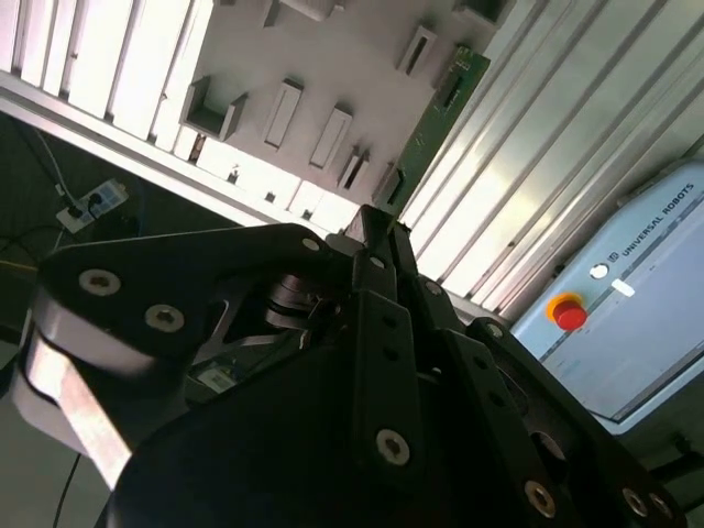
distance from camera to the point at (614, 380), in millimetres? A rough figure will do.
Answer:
499
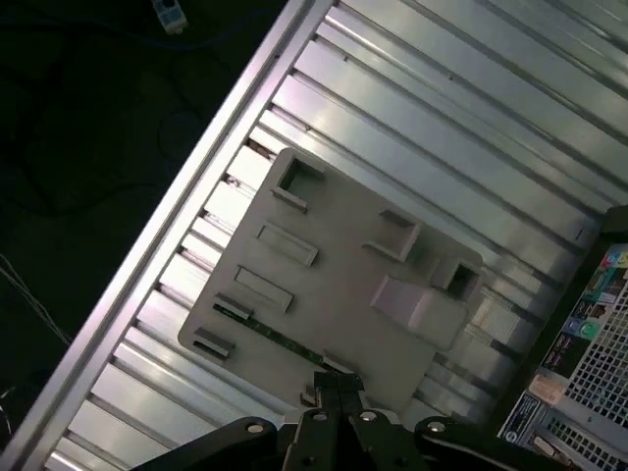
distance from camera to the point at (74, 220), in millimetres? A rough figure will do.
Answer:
1165
